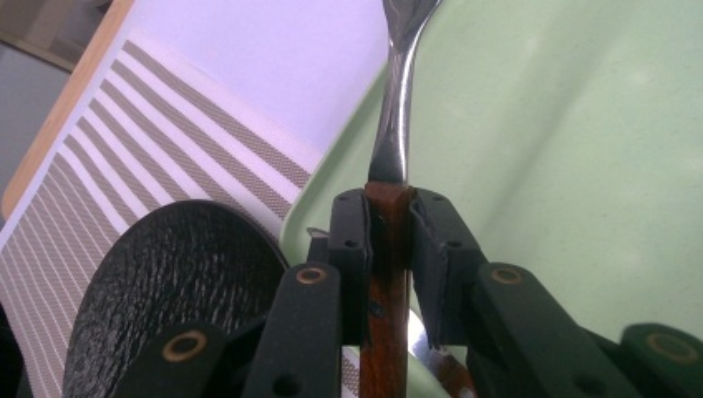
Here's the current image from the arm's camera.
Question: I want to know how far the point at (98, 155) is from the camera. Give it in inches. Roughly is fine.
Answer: 13 inches

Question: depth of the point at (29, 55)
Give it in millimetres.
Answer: 1108 millimetres

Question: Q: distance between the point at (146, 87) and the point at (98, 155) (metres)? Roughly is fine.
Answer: 0.08 metres

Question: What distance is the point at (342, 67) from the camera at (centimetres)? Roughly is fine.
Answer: 23 centimetres

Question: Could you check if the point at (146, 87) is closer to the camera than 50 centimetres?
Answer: yes

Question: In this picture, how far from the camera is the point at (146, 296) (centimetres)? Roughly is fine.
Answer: 25 centimetres

